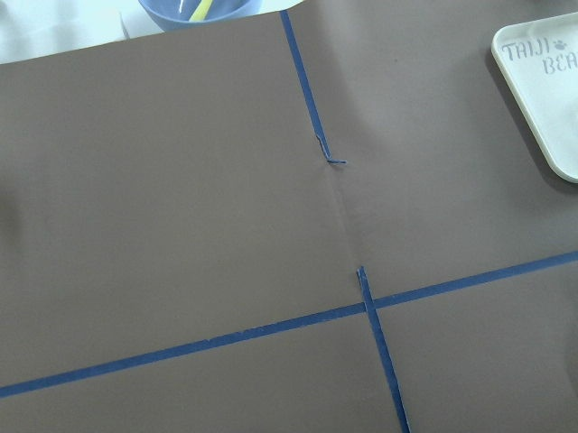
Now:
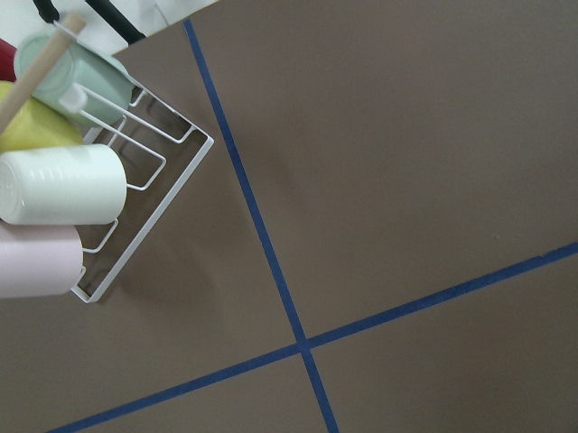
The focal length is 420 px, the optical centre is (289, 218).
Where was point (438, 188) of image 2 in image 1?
[142, 265]
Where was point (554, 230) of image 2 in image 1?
[225, 318]
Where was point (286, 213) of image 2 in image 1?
[3, 265]
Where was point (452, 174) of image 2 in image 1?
[156, 255]
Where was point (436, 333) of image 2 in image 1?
[99, 401]
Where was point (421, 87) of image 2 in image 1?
[154, 176]
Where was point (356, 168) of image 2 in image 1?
[79, 234]
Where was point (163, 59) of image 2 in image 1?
out of view
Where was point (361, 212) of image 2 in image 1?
[70, 275]
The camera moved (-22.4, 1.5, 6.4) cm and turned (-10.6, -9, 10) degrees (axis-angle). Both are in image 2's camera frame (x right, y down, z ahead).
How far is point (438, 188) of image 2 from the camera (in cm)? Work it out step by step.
Same point in image 1: (142, 265)
Lens distortion: small
With the camera's turn undone = (142, 265) rotated by (10.6, 9, -10) degrees = (217, 205)
Disparity in x = 217 - 438 = -221 px
Pixels from centre = 217 - 289 = -72 px
Depth = (focal length × move right - pixels from centre × move ahead) / disparity = (420 × (-22.4) - (-72) × 6.4) / (-221) = (-9408 - (-460.8)) / (-221) = -8947.2 / (-221) = 40.5 cm
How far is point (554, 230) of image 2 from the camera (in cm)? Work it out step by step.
Same point in image 1: (225, 318)
Lens distortion: small
With the camera's turn undone = (225, 318) rotated by (10.6, 9, -10) degrees = (303, 242)
Disparity in x = 303 - 554 = -251 px
Pixels from centre = 303 - 289 = 14 px
Depth = (focal length × move right - pixels from centre × move ahead) / disparity = (420 × (-22.4) - 14 × 6.4) / (-251) = (-9408 - 89.6) / (-251) = -9497.6 / (-251) = 37.8 cm
